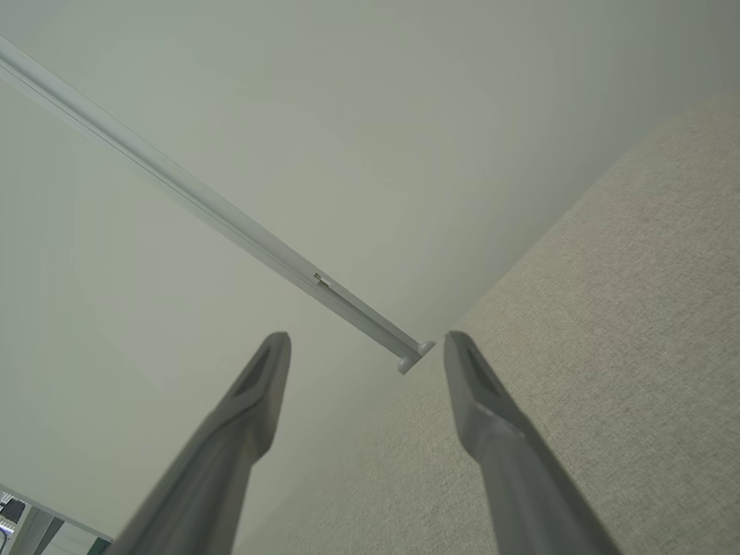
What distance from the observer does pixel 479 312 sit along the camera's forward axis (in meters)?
0.434

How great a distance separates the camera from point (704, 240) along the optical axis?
0.248 meters

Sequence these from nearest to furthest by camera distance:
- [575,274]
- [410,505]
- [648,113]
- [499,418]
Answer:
[499,418]
[410,505]
[575,274]
[648,113]

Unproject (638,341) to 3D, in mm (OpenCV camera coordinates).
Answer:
(167, 39, 235)

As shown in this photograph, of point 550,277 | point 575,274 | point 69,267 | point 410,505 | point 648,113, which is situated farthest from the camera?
point 69,267

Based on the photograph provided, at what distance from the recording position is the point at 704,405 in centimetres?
18.1

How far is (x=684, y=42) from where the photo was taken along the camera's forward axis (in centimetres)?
61.5

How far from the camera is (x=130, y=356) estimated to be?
32.02 inches

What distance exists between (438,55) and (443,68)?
0.062ft

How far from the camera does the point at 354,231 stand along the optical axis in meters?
0.715

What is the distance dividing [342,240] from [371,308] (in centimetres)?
15.4

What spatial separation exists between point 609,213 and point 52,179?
2.870 feet

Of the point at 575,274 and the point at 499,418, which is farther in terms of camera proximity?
the point at 575,274

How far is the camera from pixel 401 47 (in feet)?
2.024

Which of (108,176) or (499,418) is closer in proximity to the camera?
(499,418)

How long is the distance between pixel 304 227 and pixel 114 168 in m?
0.356

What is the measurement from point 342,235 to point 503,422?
655mm

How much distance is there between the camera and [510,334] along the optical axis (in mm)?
349

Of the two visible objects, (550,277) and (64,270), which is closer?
(550,277)

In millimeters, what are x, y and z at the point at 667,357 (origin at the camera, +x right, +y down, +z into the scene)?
(168, 45, 213)

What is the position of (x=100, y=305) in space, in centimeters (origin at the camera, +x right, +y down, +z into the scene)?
(-56.4, 5.8, 77.3)

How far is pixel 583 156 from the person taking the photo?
2.212 feet

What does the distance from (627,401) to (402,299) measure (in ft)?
1.831
